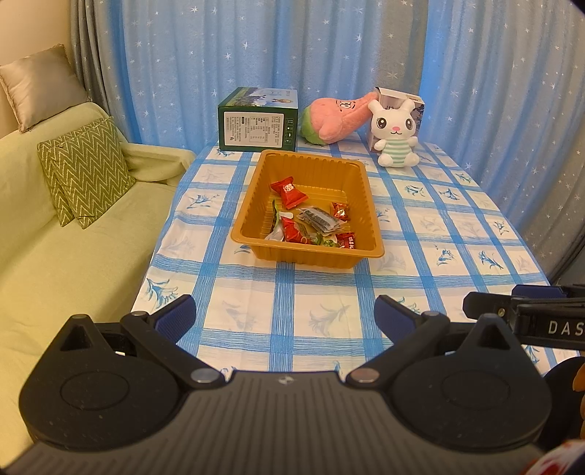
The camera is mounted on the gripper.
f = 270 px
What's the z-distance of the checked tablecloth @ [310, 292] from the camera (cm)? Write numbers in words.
Thirty-eight centimetres
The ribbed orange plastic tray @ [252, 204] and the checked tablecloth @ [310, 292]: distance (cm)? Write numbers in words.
Sixteen centimetres
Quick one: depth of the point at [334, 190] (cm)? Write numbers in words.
Fifty-seven centimetres
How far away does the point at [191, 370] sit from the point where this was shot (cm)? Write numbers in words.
Six centimetres
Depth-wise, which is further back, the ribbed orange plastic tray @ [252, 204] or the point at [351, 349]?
The ribbed orange plastic tray @ [252, 204]
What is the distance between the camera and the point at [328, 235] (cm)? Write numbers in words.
Forty-five centimetres
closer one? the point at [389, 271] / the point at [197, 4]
The point at [389, 271]
